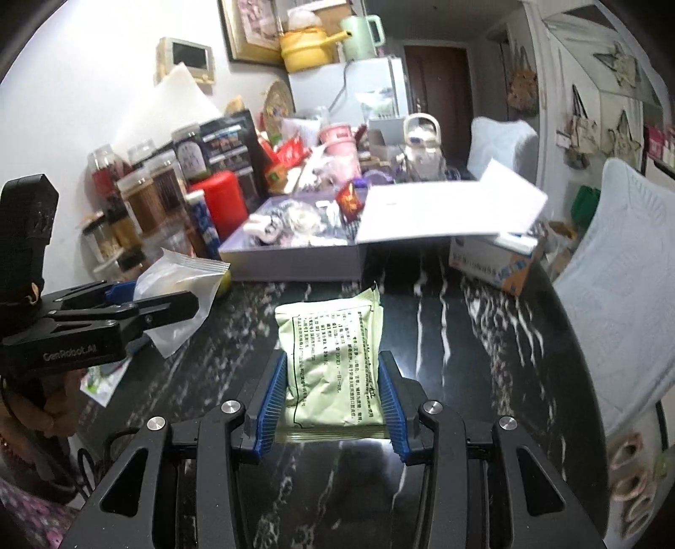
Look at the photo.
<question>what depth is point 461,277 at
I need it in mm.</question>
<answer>331mm from the camera.</answer>
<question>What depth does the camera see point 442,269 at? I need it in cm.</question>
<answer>Close to 35.2cm.</answer>
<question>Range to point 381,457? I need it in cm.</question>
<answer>Roughly 17.7cm from the viewpoint.</answer>
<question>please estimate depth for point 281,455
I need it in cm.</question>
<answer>Its depth is about 18.8cm.</answer>
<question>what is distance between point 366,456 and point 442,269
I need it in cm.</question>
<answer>About 27.3cm.</answer>
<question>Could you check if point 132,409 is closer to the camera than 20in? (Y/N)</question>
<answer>Y</answer>
